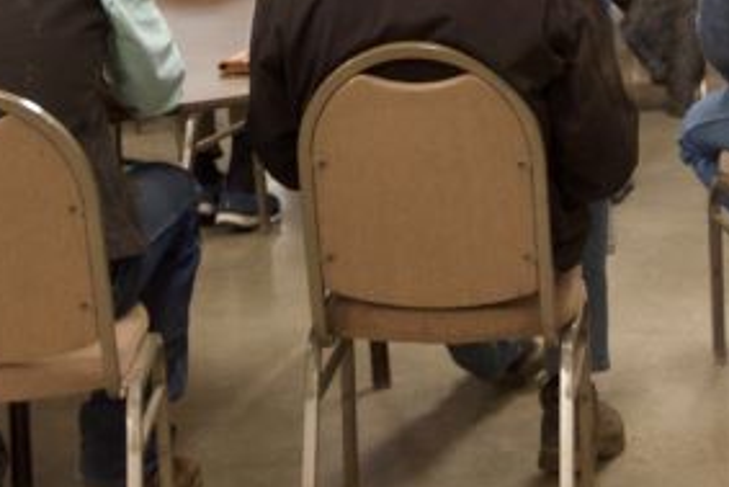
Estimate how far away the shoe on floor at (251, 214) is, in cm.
515.2
